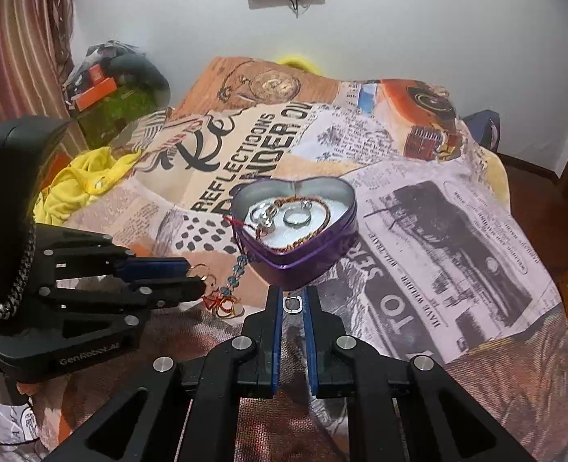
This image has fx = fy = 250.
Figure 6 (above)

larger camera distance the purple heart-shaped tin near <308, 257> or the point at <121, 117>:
the point at <121, 117>
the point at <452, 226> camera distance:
190mm
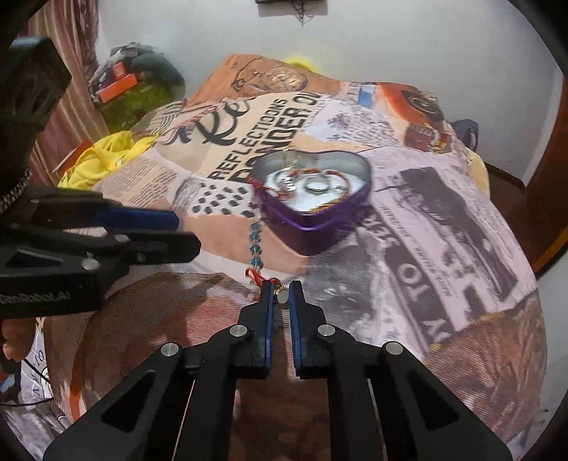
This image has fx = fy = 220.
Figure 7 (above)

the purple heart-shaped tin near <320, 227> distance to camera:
133mm
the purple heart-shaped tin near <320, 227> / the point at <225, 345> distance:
90mm
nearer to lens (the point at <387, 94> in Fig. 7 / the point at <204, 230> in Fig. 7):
the point at <204, 230> in Fig. 7
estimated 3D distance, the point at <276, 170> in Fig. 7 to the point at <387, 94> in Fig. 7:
575mm
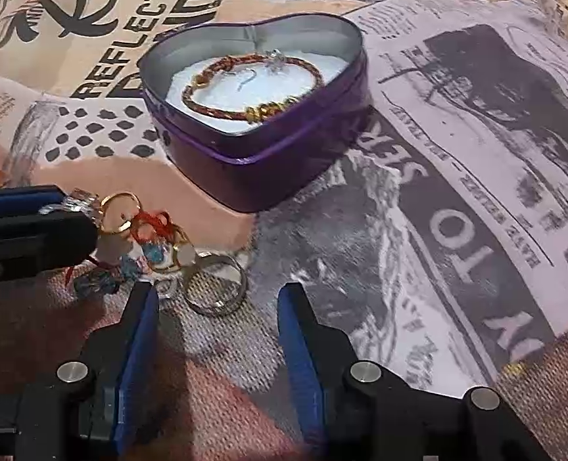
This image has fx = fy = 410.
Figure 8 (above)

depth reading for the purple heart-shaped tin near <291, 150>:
136mm
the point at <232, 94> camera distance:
161mm
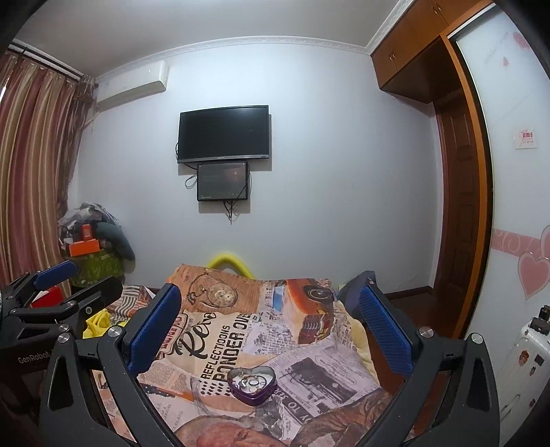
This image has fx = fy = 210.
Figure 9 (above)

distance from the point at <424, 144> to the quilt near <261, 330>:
2168mm
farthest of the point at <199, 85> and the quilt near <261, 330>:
the point at <199, 85>
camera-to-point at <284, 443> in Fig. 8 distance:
105mm
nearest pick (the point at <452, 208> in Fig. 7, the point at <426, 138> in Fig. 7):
the point at <452, 208> in Fig. 7
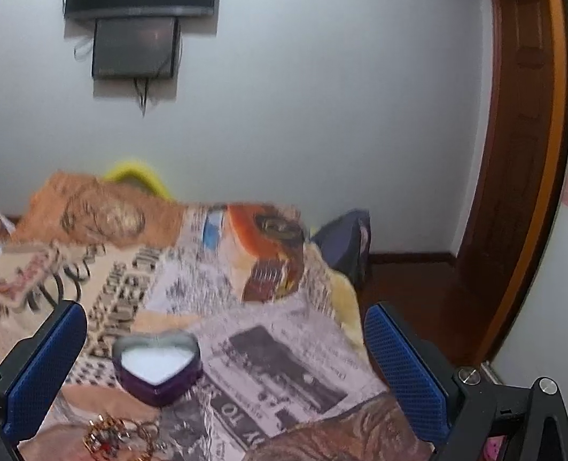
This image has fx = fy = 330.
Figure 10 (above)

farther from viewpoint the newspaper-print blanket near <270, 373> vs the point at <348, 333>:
the point at <348, 333>
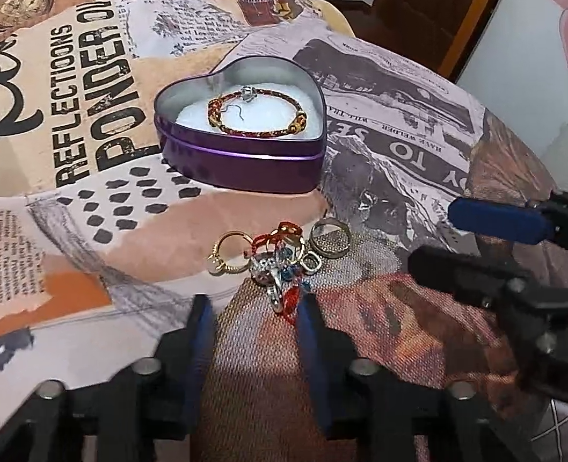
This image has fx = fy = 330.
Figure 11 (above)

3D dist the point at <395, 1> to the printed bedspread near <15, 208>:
2239mm
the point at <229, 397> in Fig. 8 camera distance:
113mm
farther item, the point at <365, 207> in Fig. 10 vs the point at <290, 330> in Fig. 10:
the point at <365, 207> in Fig. 10
